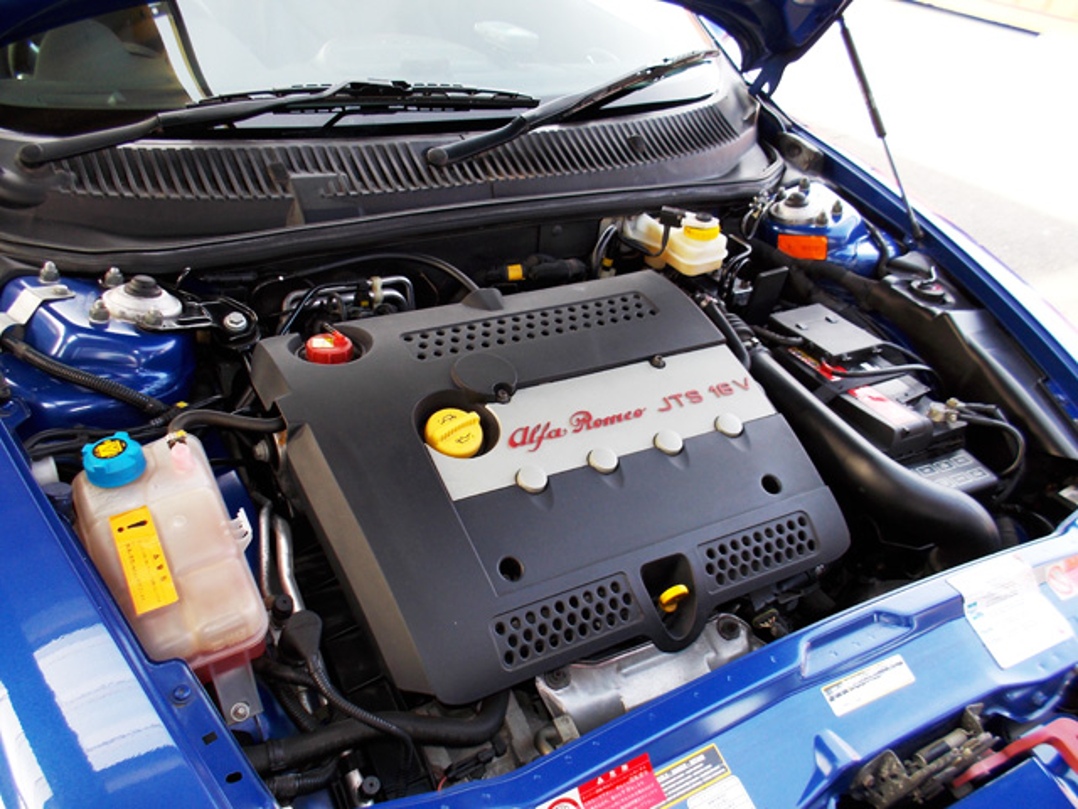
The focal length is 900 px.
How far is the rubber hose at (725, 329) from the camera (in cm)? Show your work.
Endpoints: (700, 294), (751, 365)
True size ~ 13.4 cm
Size in the image = sqrt((751 - 700)**2 + (365 - 294)**2) = 87 px
Depth = focal length * true size / size in the image = 900 * 13.4 / 87 = 138.6 cm
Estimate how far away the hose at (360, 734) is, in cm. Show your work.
Endpoints: (248, 759), (505, 716)
True size ~ 28.2 cm
Size in the image = sqrt((505 - 248)**2 + (759 - 716)**2) = 261 px
Depth = focal length * true size / size in the image = 900 * 28.2 / 261 = 97.2 cm
